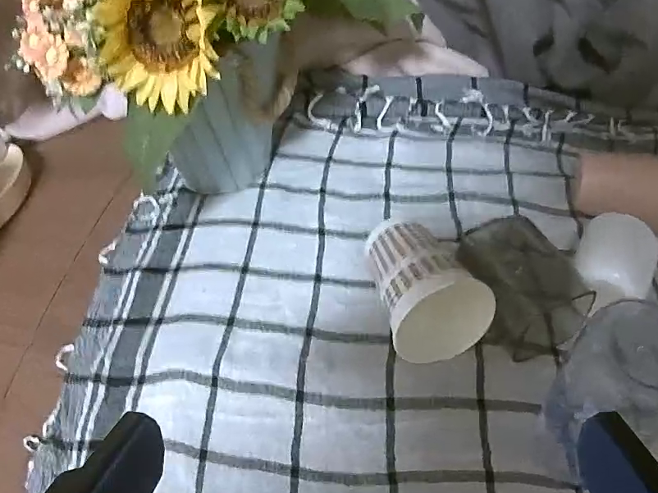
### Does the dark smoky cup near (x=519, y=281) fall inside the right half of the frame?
yes

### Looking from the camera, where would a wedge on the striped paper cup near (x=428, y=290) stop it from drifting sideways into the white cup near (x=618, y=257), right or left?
right

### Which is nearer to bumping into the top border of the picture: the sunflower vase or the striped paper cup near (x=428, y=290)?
the sunflower vase

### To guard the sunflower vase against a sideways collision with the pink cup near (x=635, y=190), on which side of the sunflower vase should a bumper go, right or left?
right

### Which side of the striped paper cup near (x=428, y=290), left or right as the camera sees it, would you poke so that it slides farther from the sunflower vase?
left

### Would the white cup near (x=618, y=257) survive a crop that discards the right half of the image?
no

